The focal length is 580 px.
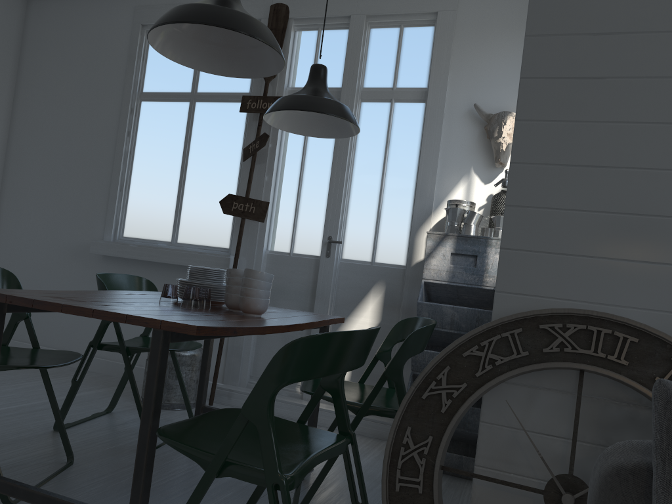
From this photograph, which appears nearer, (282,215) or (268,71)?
(268,71)

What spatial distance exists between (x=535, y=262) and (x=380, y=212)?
109 inches

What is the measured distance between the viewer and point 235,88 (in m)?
5.21

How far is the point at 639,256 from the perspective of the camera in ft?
6.04

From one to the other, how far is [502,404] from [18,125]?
5.89 m

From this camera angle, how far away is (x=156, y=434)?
198 cm

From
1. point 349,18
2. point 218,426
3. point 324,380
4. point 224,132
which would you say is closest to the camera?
point 218,426

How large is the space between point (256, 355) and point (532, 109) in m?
3.50

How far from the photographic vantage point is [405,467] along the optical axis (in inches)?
75.3

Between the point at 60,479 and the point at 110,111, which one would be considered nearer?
the point at 60,479

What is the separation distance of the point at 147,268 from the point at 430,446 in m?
4.02

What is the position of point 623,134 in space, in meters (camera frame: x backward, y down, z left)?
(-1.88, -0.41, -0.93)

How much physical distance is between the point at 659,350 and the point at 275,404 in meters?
3.33

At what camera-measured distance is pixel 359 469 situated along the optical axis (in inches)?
84.3

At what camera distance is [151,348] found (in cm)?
197

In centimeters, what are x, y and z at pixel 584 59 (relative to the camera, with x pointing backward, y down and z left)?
(-194, -68, -83)

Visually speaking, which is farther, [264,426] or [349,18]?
[349,18]

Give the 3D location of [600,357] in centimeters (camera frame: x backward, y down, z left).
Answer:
(-179, 29, -81)

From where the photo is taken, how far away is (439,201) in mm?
4446

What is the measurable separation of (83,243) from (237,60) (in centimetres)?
331

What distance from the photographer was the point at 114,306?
229 cm

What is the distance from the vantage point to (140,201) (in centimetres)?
548

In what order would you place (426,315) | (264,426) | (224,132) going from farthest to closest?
1. (224,132)
2. (426,315)
3. (264,426)
